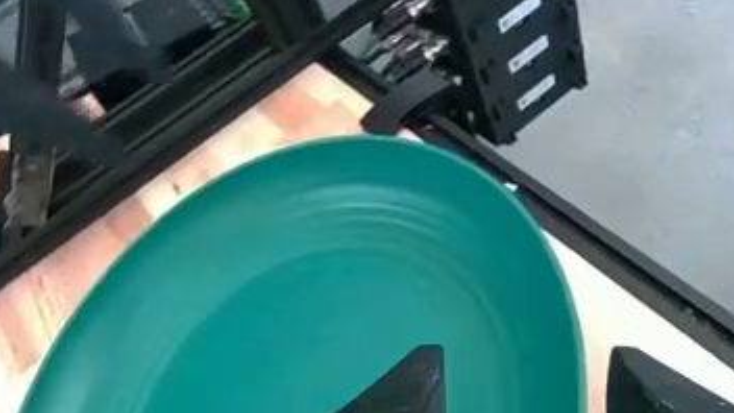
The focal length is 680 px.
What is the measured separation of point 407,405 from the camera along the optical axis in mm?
81

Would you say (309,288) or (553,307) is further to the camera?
(309,288)

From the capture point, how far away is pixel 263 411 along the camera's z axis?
0.965 feet

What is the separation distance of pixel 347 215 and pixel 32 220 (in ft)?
0.810

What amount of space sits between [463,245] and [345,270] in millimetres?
62

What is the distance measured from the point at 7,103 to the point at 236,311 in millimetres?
168

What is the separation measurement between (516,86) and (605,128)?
2.552ft

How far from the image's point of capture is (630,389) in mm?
84

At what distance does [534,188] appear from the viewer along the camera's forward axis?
35.0 centimetres

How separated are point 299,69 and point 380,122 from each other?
0.337ft

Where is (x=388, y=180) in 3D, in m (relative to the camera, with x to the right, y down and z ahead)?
(0.010, -0.011, 0.301)

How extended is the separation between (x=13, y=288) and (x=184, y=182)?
129 millimetres

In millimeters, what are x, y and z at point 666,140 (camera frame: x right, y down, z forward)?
(559, -124, 1219)

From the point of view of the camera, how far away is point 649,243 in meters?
1.097

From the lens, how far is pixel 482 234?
26.4 cm

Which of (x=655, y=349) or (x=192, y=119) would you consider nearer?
(x=655, y=349)

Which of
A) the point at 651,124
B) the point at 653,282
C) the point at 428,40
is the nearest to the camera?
the point at 653,282

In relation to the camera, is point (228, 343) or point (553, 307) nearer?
point (553, 307)

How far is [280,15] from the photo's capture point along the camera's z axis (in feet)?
1.551

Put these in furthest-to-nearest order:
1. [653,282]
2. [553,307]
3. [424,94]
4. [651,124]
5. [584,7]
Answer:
[584,7], [651,124], [424,94], [653,282], [553,307]

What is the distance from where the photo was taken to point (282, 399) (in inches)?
11.57

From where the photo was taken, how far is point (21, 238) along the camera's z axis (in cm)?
46.1

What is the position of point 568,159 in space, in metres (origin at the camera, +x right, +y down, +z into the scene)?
(0.389, -0.090, 1.279)
